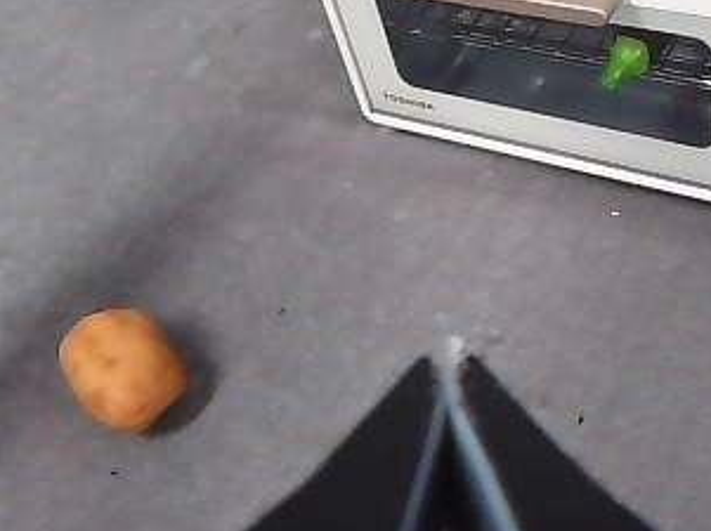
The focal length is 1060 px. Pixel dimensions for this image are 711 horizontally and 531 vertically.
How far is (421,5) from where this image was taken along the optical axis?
65.5 cm

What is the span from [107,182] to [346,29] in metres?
0.242

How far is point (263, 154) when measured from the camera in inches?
31.91

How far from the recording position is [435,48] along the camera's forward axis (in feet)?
2.234

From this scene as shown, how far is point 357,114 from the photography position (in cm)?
81.4

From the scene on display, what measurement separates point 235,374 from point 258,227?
121mm

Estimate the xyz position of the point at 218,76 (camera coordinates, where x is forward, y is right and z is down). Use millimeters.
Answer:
(881, -113, -156)

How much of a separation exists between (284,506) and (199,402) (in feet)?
1.971

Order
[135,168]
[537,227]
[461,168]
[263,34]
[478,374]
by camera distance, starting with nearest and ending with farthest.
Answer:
[478,374] → [537,227] → [461,168] → [135,168] → [263,34]

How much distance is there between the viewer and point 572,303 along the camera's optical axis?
659 millimetres

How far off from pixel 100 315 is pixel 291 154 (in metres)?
0.200

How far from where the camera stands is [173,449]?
2.190ft

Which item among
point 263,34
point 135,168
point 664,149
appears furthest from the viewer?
point 263,34

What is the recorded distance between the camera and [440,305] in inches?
26.88

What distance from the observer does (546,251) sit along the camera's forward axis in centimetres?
68.9

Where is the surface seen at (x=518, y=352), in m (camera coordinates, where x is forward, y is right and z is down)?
(0.647, 0.099, 0.053)

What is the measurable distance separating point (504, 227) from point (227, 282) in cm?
19.2

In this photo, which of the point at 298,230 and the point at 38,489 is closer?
the point at 38,489

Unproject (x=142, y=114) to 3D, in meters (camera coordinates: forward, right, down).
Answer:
(0.875, -0.172, -0.123)

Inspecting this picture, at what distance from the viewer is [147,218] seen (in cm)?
79.8

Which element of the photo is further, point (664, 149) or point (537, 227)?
point (537, 227)

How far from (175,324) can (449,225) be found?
19.4 cm

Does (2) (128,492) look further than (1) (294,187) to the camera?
No
